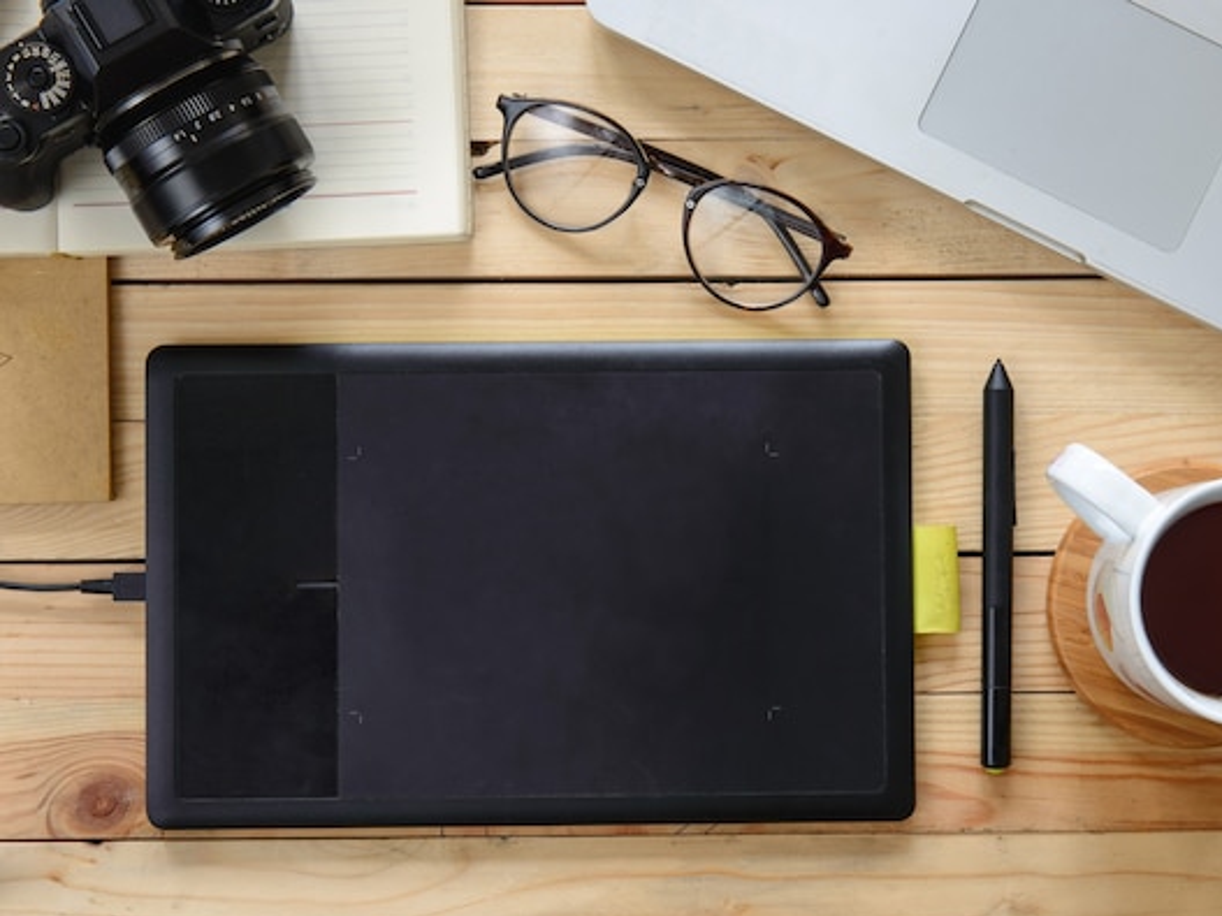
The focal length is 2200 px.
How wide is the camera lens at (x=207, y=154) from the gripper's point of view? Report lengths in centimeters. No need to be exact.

6 centimetres

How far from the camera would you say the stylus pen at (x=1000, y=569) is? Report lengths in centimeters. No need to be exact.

79 centimetres

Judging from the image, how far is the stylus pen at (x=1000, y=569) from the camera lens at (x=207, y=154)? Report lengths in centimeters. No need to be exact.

31 centimetres

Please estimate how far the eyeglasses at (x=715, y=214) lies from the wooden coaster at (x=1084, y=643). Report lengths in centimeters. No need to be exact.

20 centimetres

